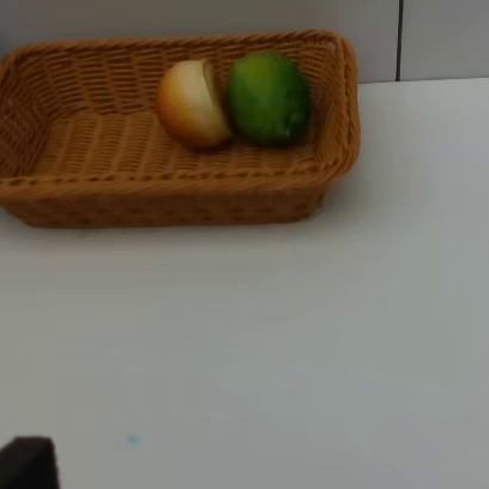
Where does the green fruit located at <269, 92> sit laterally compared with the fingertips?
0.014 metres to the left
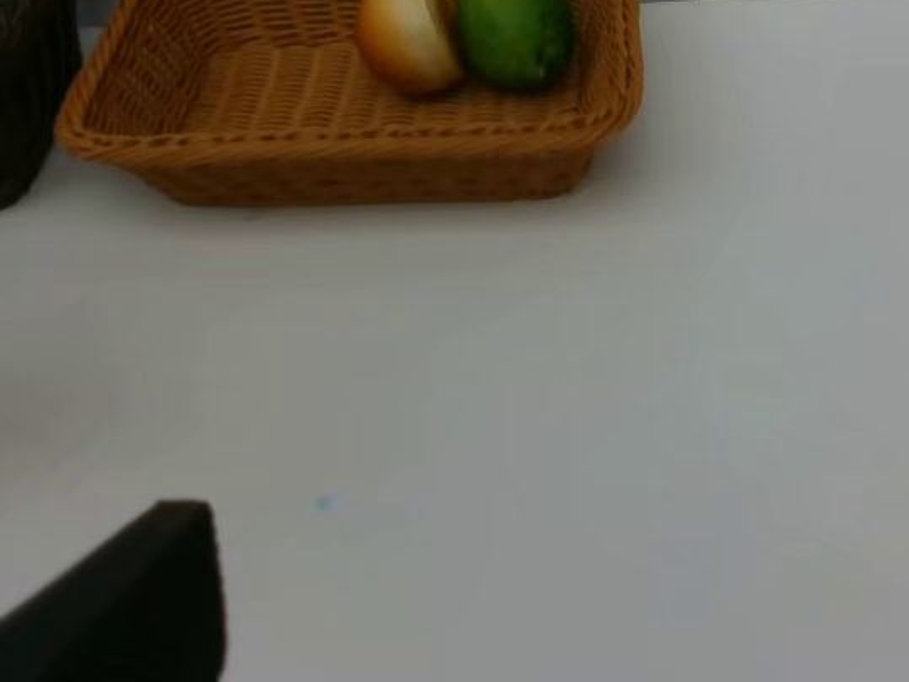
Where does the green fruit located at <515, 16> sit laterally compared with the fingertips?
0.014 metres to the left
